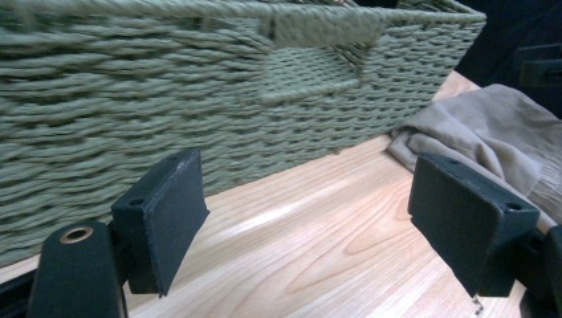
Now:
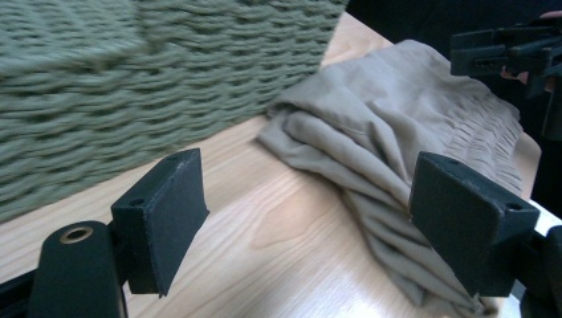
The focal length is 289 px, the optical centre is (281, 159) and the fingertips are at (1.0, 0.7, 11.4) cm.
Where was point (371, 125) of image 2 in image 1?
[479, 147]
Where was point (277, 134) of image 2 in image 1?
[403, 148]
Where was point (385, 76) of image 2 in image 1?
[479, 113]
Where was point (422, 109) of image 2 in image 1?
[514, 141]
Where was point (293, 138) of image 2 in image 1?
[414, 152]
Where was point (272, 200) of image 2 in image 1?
[403, 192]
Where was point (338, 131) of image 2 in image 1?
[452, 149]
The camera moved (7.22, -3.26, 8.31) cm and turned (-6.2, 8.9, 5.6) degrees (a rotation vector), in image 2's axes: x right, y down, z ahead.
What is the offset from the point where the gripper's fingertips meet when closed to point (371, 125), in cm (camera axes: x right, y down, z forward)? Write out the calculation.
In image 1: (479, 147)
Lens distortion: small
Corrected for the turn = (479, 147) rotated by (6.2, -8.9, -5.6) degrees = (418, 102)
Parallax in x = 418 − 371 = 47 px
Pixels from centre = 418 − 281 = 137 px
Depth = (focal length × move right − pixels from centre × move ahead) / parallax = (289 × 7.22 − 137 × 8.31) / 47 = (2086.58 − 1138.47) / 47 = 948.11 / 47 = 20.2 cm
Right of the camera = (x − centre x) × depth / focal length = (371 − 281) × 20.2 / 289 = 6.3 cm
Down from the camera = (y − centre y) × depth / focal length = (125 − 159) × 20.2 / 289 = -2.4 cm
Offset = (right, down, depth) − fingertips = (6.3, -2.4, 20.2) − (1.0, 0.7, 11.4) = (5.3, -3.1, 8.8) cm
Would closing now pinch that exact spot? no
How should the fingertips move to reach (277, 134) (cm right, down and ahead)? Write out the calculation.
In image 1: (403, 148)
Lens distortion: small
Corrected for the turn = (403, 148) rotated by (6.2, -8.9, -5.6) degrees = (351, 108)
Parallax in x = 351 − 277 = 74 px
Pixels from centre = 351 − 281 = 70 px
Depth = (focal length × move right − pixels from centre × move ahead) / parallax = (289 × 7.22 − 70 × 8.31) / 74 = (2086.58 − 581.7) / 74 = 1504.88 / 74 = 20.3 cm
Right of the camera = (x − centre x) × depth / focal length = (277 − 281) × 20.3 / 289 = -0.3 cm
Down from the camera = (y − centre y) × depth / focal length = (134 − 159) × 20.3 / 289 = -1.8 cm
Offset = (right, down, depth) − fingertips = (-0.3, -1.8, 20.3) − (1.0, 0.7, 11.4) = (-1.3, -2.5, 8.9) cm
Would closing now pinch that exact spot? no
